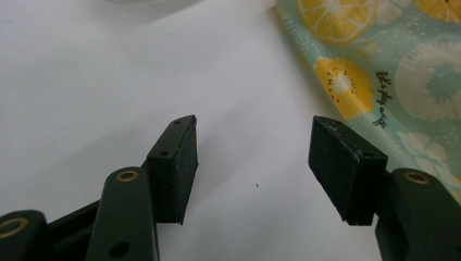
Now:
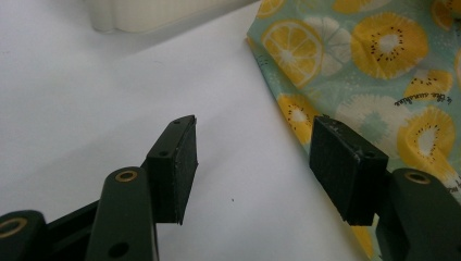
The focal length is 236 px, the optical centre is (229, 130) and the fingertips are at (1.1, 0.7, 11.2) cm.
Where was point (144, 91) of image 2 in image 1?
[158, 67]
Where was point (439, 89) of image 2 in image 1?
out of view
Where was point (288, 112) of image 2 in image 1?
[328, 82]
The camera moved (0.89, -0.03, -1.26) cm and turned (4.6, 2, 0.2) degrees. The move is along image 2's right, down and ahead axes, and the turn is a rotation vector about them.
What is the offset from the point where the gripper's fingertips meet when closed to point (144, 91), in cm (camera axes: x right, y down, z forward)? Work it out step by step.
In image 1: (158, 67)
Lens distortion: small
With the camera's turn undone = (158, 67) rotated by (-4.6, -2, -0.2) degrees = (150, 87)
Shift in x = 150 - 144 = 6 px, too small to triangulate
Depth ≈ 15.7 cm
Right of the camera = (x - centre x) × depth / focal length = (144 - 229) × 15.7 / 236 = -5.7 cm
Down from the camera = (y - centre y) × depth / focal length = (91 - 130) × 15.7 / 236 = -2.6 cm
From the fingertips = (right, down, depth) - fingertips = (-5.7, -2.6, 15.7) - (1.1, 0.7, 11.2) = (-6.8, -3.3, 4.5) cm
Would the fingertips close on that exact spot? no
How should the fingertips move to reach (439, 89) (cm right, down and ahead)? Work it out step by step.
In image 1: out of view, so can't triangulate
Depth ≈ 14.5 cm
Right of the camera ≈ 13.1 cm
Down from the camera ≈ -2.5 cm
From the fingertips = (right, down, depth) - fingertips = (13.1, -2.5, 14.5) - (1.1, 0.7, 11.2) = (12.0, -3.2, 3.3) cm
Would the fingertips close on that exact spot? no
